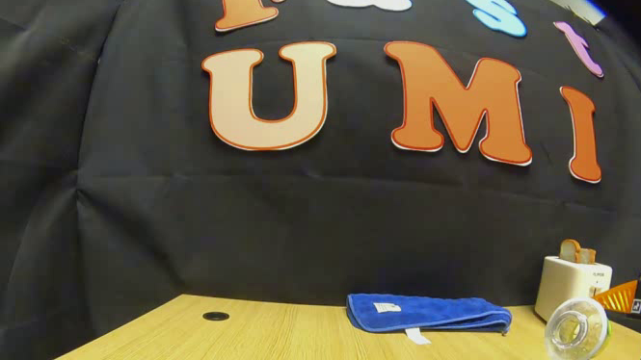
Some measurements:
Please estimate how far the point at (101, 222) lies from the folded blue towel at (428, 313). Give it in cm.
78.4 cm

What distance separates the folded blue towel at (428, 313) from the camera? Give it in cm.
56.5 cm

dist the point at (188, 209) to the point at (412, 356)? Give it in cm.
59.6 cm

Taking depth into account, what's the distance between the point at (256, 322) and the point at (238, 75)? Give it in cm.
65.3 cm

